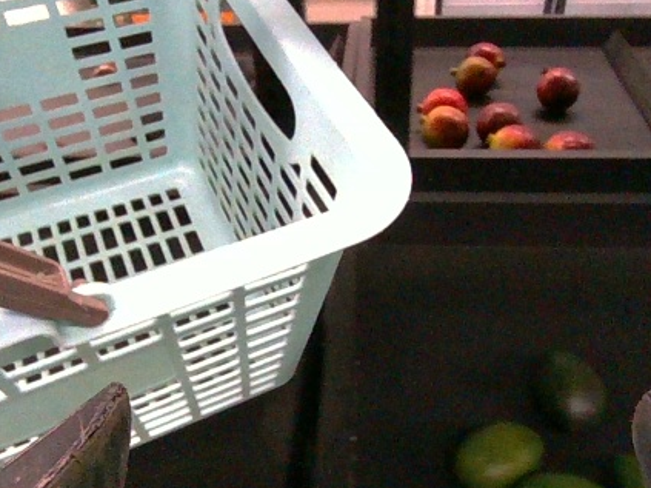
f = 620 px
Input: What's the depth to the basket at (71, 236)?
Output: About 438mm.
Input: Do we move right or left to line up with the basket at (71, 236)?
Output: Left.
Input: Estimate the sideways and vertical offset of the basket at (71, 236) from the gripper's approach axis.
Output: Left: 196mm and down: 128mm.
